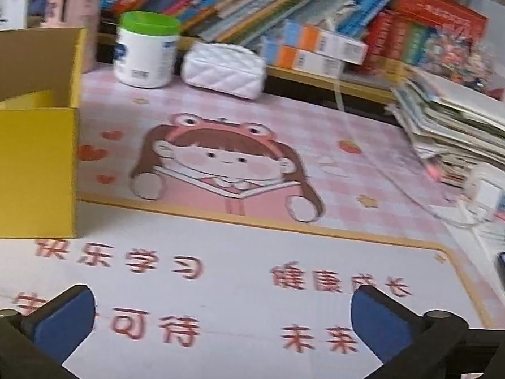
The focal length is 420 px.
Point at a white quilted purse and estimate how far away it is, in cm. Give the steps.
Location: (221, 67)
Opposite edges: (183, 58), (265, 78)
Span in the image = sqrt((265 - 183)^2 + (78 - 58)^2) = 84 px
Physical span: about 12.6 cm
Depth = focal length * physical span / span in the image = 420 * 12.6 / 84 = 63.0 cm
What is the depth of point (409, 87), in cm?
65.9
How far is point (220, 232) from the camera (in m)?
0.386
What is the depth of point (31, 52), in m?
0.427
